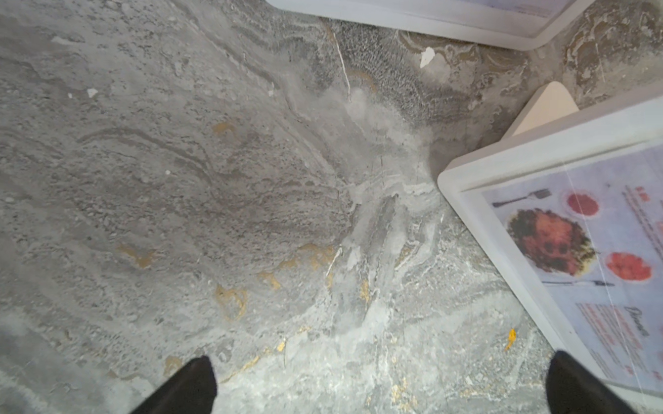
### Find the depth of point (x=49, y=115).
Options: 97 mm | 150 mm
150 mm

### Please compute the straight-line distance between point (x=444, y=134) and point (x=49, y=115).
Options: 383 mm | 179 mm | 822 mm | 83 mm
179 mm

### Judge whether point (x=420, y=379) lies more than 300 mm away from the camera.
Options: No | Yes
No

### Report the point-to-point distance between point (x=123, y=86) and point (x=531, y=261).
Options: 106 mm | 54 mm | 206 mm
206 mm

